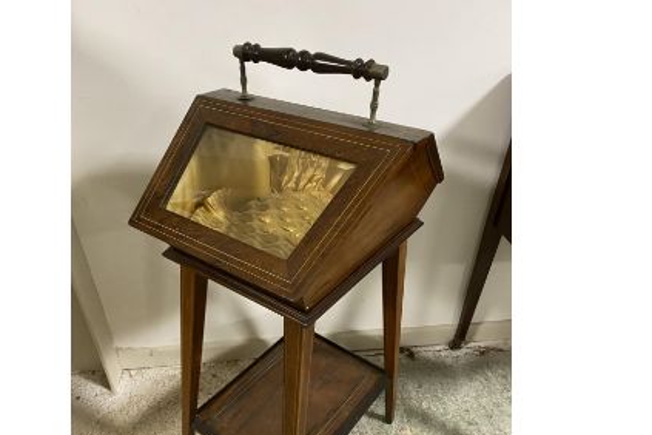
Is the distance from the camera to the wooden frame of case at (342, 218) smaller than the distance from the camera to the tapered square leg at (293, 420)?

Yes.

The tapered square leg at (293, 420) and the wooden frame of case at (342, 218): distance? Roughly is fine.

0.35 meters.

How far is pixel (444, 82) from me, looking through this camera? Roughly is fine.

1.15 meters.

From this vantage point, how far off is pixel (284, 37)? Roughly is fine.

1.08 meters.

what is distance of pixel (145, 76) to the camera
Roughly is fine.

1.11 meters.

